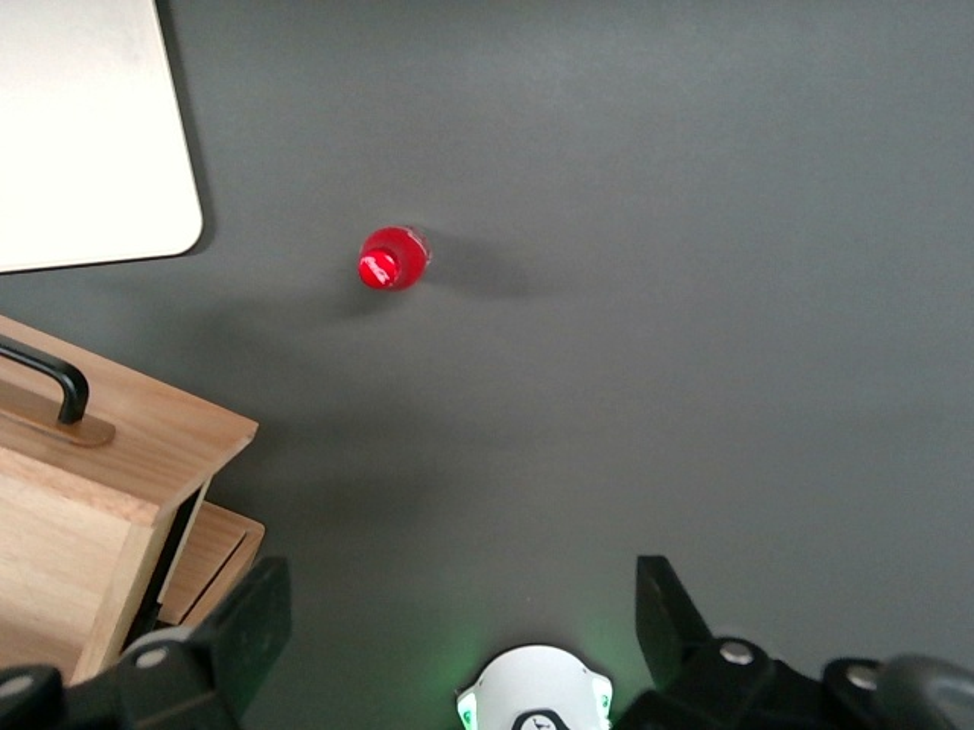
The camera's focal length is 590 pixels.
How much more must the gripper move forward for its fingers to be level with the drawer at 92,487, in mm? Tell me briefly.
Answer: Looking down the gripper's axis, the fingertips are behind the drawer at 92,487 by 144 millimetres.
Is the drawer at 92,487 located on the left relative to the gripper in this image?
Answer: yep
